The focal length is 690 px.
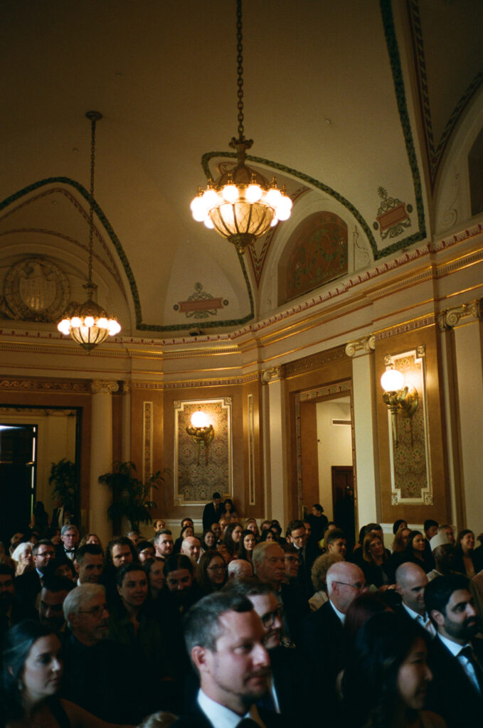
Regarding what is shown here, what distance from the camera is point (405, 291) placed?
9.16 meters

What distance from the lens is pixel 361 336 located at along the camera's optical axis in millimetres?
10156

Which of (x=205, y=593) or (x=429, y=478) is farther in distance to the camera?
(x=429, y=478)

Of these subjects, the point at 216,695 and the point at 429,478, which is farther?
the point at 429,478

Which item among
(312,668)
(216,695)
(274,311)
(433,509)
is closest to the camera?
(216,695)

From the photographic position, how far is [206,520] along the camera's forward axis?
482 inches

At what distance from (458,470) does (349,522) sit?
4990 mm

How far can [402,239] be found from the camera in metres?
9.25

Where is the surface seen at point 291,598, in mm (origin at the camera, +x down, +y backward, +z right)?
(1485, -4398, 315)

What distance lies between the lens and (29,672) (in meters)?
2.42

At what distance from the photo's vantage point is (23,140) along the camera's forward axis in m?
10.4

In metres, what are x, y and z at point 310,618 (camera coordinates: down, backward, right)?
(1.30, -3.54, 0.35)

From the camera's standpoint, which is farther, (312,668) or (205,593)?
(205,593)

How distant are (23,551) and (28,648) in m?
3.86

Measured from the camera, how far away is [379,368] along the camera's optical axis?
9.58m

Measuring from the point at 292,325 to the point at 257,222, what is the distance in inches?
231

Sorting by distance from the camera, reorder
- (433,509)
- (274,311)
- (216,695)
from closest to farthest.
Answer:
(216,695), (433,509), (274,311)

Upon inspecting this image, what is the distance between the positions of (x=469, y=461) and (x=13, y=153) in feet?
26.0

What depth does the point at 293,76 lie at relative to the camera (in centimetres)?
859

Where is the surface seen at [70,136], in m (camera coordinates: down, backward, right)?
(-3.52, -10.71, -2.63)

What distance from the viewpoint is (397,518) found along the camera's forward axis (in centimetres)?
891

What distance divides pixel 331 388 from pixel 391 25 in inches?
214

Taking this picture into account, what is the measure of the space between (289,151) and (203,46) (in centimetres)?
210
